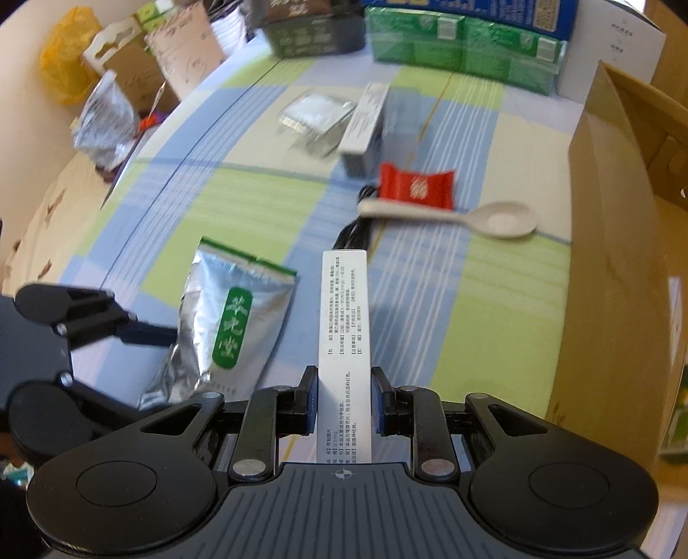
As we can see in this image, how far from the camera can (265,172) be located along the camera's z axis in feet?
1.043

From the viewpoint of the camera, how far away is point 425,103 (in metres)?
0.324

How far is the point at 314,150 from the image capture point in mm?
319

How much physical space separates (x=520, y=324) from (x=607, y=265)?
85 mm

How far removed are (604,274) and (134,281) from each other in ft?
1.354

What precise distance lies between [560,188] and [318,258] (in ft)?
0.815

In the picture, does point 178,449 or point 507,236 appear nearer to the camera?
point 178,449

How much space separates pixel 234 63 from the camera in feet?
1.488

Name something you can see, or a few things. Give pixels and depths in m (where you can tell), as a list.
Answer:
- beige spoon [503,219]: 0.250 m
- pouch [232,327]
- red sachet [415,187]: 0.256 m
- open cardboard box [611,258]: 0.143 m

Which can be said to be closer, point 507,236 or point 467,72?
point 507,236

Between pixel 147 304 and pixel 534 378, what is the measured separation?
347 millimetres

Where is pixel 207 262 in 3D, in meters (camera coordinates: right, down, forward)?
(-0.092, -0.024, 0.203)

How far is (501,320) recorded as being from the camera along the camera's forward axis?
22.1 centimetres

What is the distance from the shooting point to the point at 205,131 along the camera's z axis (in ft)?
1.231

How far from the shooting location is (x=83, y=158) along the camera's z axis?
0.978m

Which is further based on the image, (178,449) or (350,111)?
(350,111)

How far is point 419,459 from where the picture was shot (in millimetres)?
61

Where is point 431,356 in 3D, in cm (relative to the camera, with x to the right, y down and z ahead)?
(6.2, 4.1, 22.1)
